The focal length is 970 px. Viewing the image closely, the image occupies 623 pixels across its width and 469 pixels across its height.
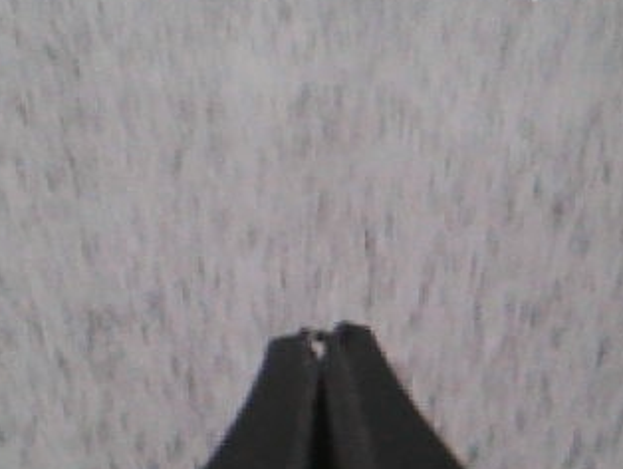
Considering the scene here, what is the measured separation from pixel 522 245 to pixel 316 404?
123 mm

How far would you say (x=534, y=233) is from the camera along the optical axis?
0.213m

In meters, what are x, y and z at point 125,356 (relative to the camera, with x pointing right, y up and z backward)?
(-0.035, -0.023, -0.186)

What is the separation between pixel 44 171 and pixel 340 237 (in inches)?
2.73

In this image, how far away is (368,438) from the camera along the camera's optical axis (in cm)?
8.9

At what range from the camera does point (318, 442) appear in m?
0.091

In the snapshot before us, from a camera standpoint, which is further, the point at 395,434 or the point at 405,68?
the point at 405,68

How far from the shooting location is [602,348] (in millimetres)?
190

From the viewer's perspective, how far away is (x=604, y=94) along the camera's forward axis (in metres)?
0.250

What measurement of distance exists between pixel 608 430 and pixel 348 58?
0.123m

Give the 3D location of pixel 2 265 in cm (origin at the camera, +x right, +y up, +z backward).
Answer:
(-6.3, -0.6, -20.0)

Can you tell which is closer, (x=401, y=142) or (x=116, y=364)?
(x=116, y=364)

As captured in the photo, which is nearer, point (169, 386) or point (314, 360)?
point (314, 360)

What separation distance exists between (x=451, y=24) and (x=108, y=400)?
0.149m

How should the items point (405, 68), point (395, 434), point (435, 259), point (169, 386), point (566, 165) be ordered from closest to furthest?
point (395, 434), point (169, 386), point (435, 259), point (566, 165), point (405, 68)

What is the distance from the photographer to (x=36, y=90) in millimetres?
242

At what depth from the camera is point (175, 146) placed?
0.230 m

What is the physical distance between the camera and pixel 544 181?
225 mm

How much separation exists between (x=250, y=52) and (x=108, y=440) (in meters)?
0.122

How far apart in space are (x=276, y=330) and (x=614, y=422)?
0.211ft

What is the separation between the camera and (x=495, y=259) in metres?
0.207

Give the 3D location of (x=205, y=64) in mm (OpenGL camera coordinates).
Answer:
(-28, 45, -254)

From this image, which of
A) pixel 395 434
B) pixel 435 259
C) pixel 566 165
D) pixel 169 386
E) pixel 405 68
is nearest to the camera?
pixel 395 434
